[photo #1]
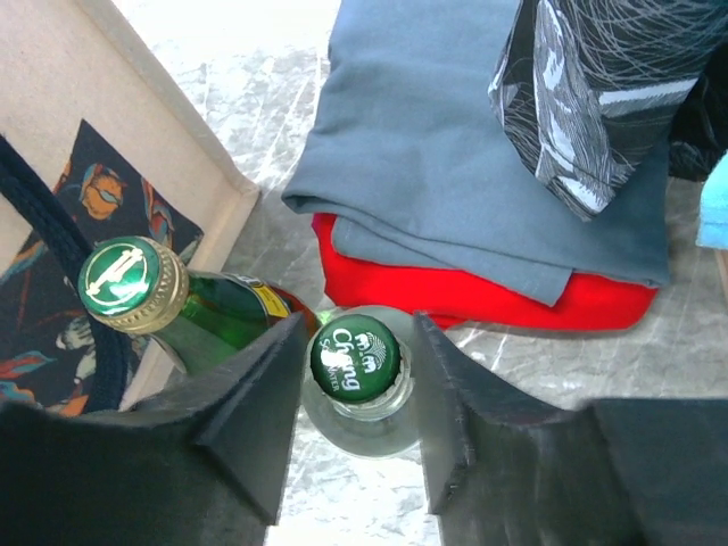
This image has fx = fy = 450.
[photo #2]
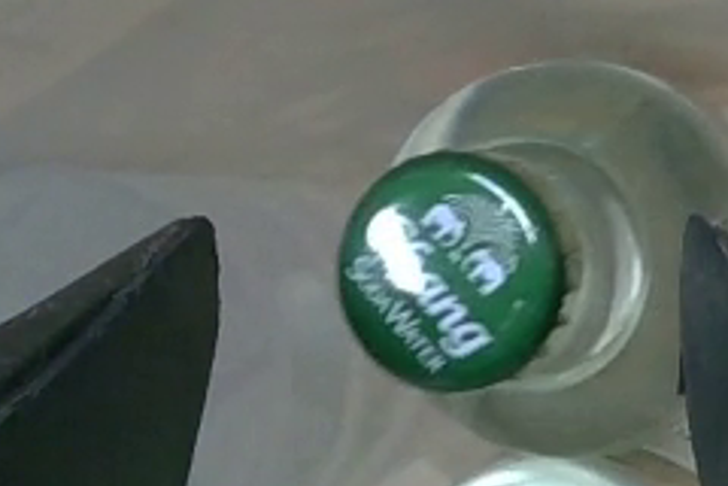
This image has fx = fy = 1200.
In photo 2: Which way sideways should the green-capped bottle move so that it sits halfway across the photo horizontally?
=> Left.
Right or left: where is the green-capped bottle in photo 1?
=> Left.
